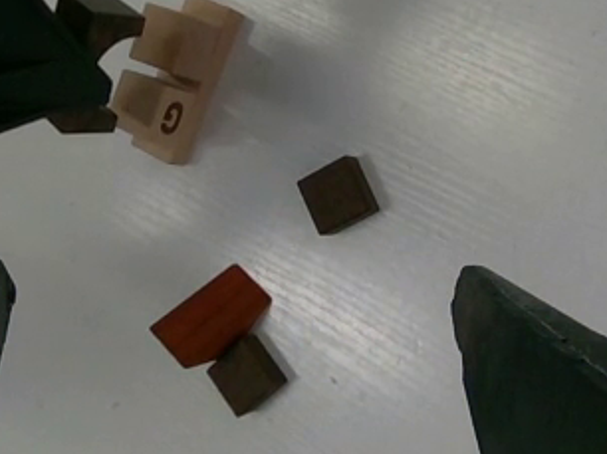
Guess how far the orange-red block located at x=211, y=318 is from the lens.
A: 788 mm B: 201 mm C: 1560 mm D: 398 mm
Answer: D
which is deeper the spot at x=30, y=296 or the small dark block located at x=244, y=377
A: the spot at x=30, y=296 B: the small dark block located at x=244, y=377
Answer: A
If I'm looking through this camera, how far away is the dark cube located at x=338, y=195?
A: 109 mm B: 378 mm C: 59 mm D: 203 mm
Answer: B
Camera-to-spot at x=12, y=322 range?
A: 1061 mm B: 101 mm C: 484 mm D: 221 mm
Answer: C
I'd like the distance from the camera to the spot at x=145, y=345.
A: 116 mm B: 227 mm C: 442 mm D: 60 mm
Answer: C
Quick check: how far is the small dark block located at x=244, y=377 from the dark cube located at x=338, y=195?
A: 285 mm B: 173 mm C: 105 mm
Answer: C
